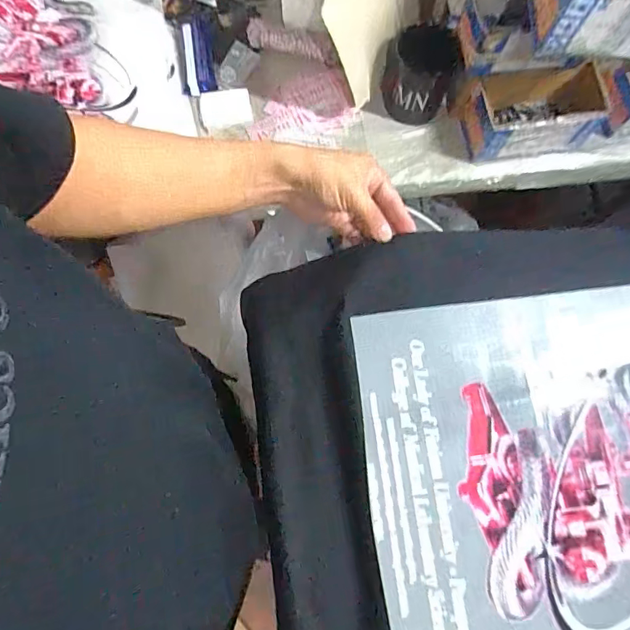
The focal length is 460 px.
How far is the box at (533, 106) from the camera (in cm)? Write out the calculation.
Edge pixels: (459, 120), (607, 102)
Real size ~ 20.2 cm
Size in pixels = sqrt((607 - 459)**2 + (120 - 102)**2) = 149 px
Depth = focal length * real size / size in pixels = 460 * 20.2 / 149 = 62.4 cm
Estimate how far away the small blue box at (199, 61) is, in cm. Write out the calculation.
Edge pixels: (193, 17), (203, 93)
Real size ~ 11.0 cm
Size in pixels = sqrt((203 - 193)**2 + (93 - 17)**2) = 77 px
Depth = focal length * real size / size in pixels = 460 * 11.0 / 77 = 65.7 cm
